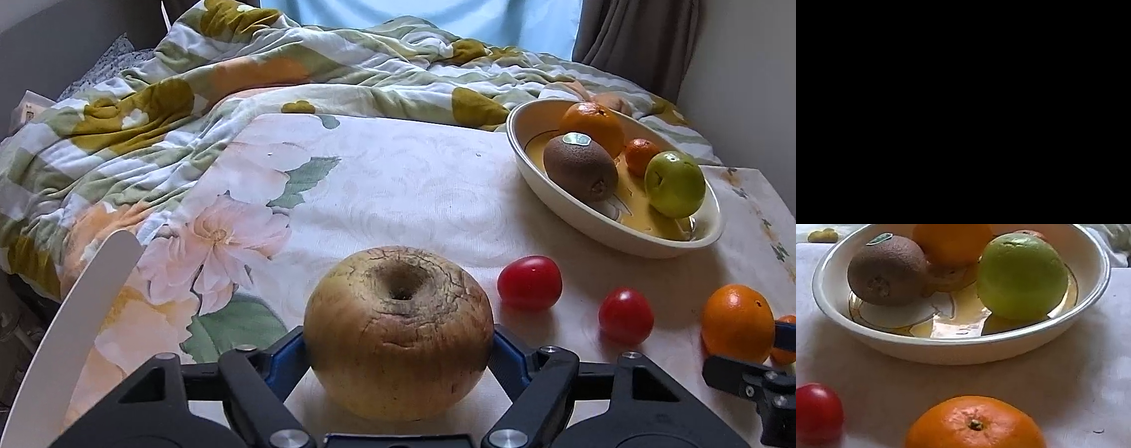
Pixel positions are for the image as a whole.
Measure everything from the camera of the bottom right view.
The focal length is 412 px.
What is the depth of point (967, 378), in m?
0.23
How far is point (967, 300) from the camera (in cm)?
27.0
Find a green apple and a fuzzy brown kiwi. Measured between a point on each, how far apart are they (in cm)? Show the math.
Green apple: at (1022, 275), depth ~ 22.3 cm
Fuzzy brown kiwi: at (887, 269), depth ~ 24.3 cm
Offset across the image ~ 8.0 cm
Depth offset = 24.3 - 22.3 = 2.0 cm
Total distance = sqrt(offset across the image**2 + depth offset**2) = sqrt(8.0**2 + 2.0**2) = 8.2 cm
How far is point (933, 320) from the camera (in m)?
0.26
